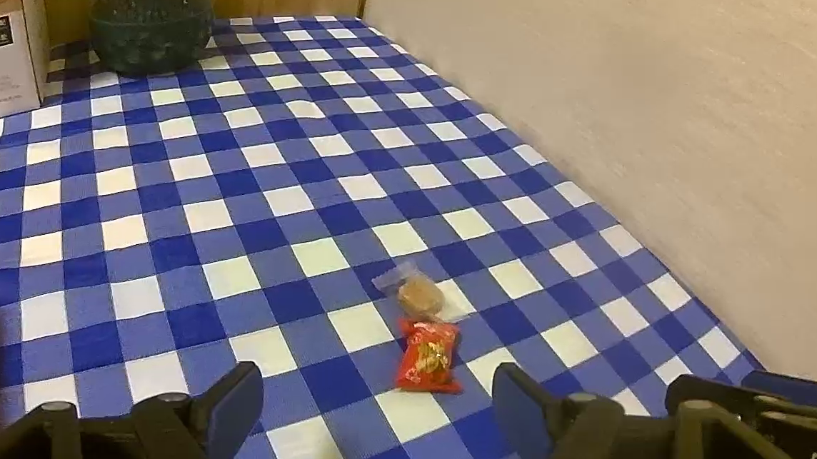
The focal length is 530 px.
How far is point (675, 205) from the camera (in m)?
0.350
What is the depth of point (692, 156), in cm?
32.8
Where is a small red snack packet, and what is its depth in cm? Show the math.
Position in the image: (427, 365)
Edge pixels: (428, 391), (433, 323)
Apparent size = √((433 - 428)² + (391 - 323)²) = 68 px
Real size ≈ 3.5 cm
Distance = focal length × real size / apparent size = 530 × 3.5 / 68 = 27.3 cm
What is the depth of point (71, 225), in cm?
29.2
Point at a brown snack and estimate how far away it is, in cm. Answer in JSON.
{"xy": [423, 301], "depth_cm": 28.5}
